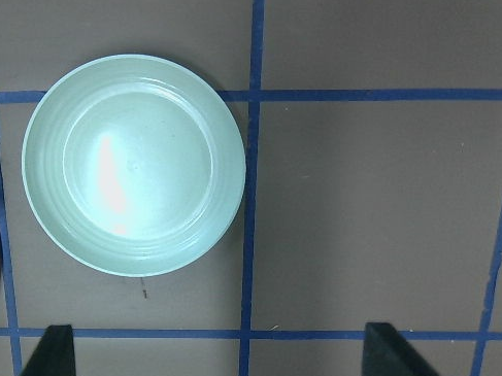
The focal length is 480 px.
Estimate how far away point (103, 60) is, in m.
0.402
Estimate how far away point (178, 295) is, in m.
0.485
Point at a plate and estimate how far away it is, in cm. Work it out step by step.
Location: (134, 166)
Opposite edges: (22, 165), (245, 165)
Size in the image = 245 − 22 = 223 px
Physical size ≈ 19.8 cm
Distance = focal length × physical size / size in the image = 480 × 19.8 / 223 = 42.6 cm
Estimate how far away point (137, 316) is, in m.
0.493
